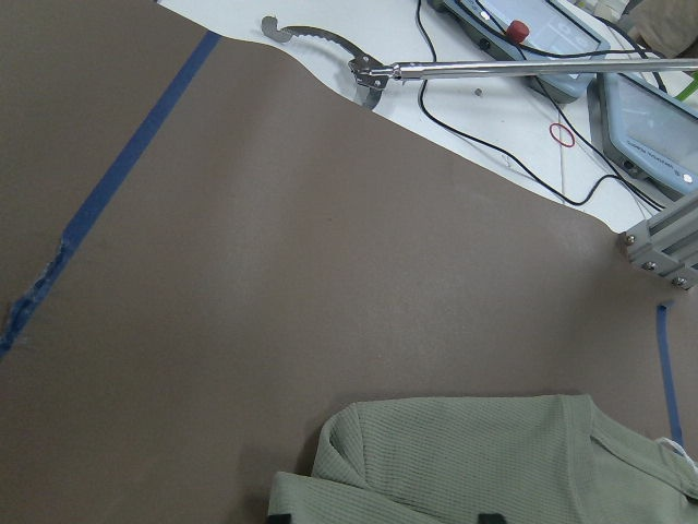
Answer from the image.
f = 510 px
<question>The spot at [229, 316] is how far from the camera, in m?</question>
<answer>0.262 m, roughly.</answer>
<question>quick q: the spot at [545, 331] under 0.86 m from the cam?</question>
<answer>Yes</answer>
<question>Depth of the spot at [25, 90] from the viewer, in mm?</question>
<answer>I'd estimate 280 mm.</answer>
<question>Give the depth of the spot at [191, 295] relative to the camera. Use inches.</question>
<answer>Approximately 10.2 in.</answer>
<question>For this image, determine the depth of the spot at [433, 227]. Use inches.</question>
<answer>It's 13.9 in away.</answer>
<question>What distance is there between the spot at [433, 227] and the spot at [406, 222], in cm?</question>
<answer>Estimated: 2.1 cm.</answer>
